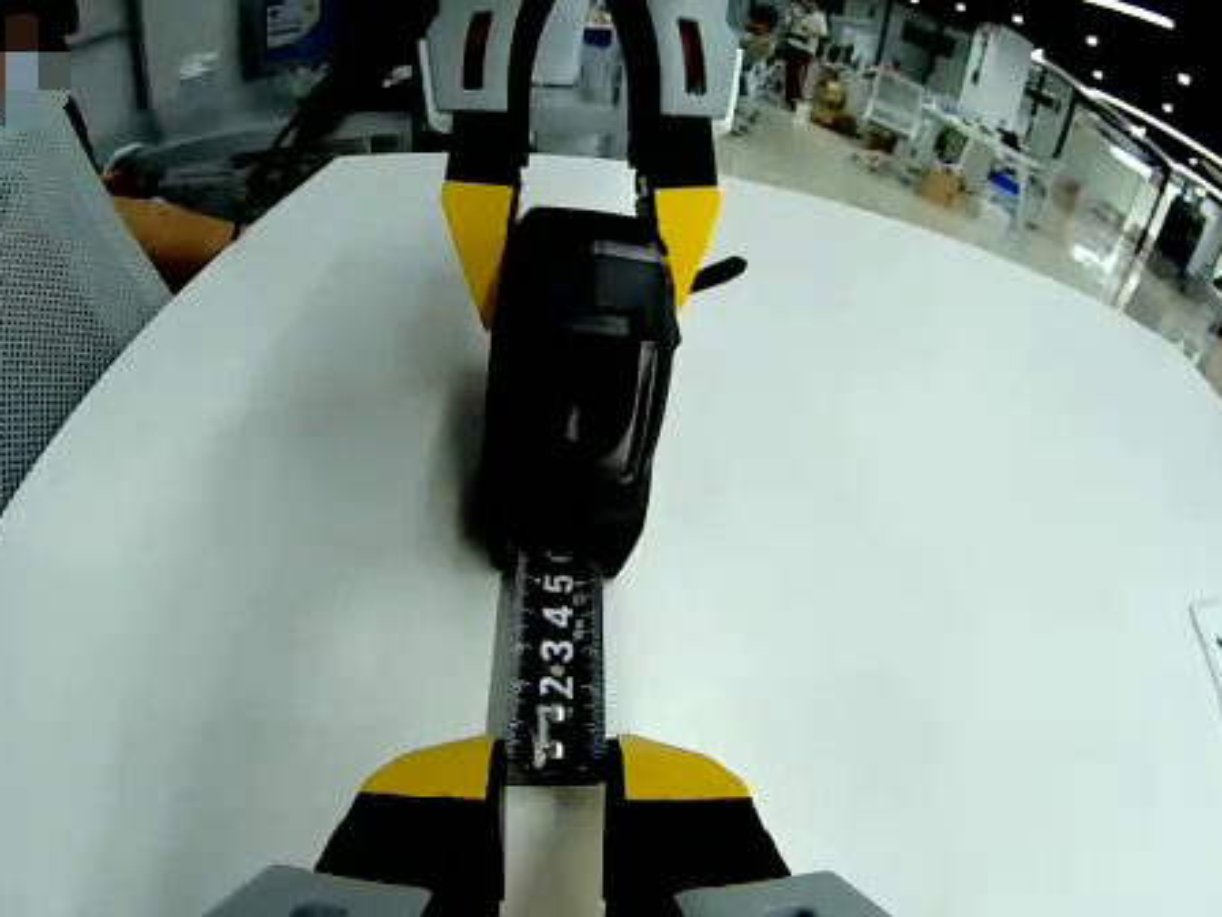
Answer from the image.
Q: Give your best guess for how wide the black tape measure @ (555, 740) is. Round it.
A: Around 2 centimetres
